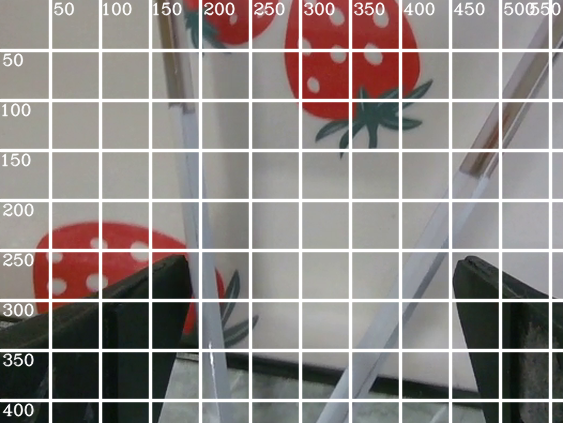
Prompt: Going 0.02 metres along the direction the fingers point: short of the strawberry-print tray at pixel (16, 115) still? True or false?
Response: true

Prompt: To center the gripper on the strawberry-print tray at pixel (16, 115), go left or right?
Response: I'm going with left.

